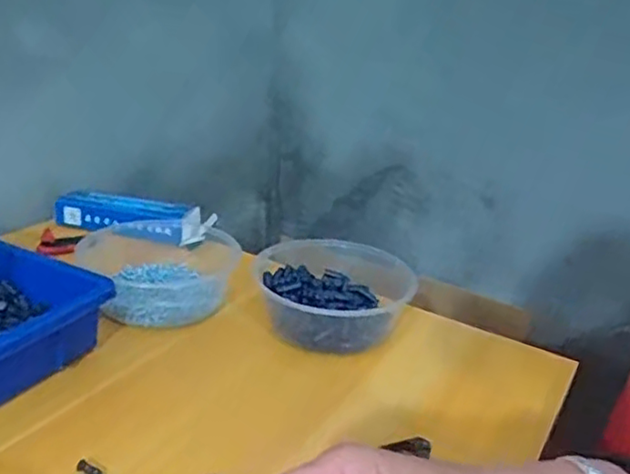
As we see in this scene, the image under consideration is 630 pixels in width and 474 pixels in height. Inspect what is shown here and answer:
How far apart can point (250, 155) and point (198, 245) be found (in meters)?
0.469

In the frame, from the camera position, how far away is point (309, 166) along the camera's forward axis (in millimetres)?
1154

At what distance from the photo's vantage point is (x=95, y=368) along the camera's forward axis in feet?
1.694

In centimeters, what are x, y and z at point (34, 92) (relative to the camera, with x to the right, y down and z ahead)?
(-39.6, -20.3, 92.8)

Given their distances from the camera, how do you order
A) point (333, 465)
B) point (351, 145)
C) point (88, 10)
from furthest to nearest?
point (351, 145)
point (88, 10)
point (333, 465)

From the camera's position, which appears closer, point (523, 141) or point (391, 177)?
point (523, 141)

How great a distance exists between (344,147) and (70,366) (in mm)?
657

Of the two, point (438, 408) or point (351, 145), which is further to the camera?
point (351, 145)

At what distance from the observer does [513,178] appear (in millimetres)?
912

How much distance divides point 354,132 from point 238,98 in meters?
0.203

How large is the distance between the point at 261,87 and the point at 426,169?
11.23 inches

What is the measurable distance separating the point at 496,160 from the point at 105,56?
57.5 cm

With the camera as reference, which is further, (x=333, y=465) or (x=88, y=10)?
(x=88, y=10)

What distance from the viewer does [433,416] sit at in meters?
0.524

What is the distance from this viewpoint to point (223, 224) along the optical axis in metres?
1.194

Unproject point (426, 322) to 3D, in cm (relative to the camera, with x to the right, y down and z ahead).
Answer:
(10.5, 8.0, 62.0)

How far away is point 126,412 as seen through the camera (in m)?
0.470

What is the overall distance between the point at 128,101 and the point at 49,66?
4.84 inches

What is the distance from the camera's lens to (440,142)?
91.3cm

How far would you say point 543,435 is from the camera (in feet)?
1.655

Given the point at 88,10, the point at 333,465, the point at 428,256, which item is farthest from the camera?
the point at 428,256

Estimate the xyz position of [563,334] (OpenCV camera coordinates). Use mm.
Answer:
(387, 151, 1024)

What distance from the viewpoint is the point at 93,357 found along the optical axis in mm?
530
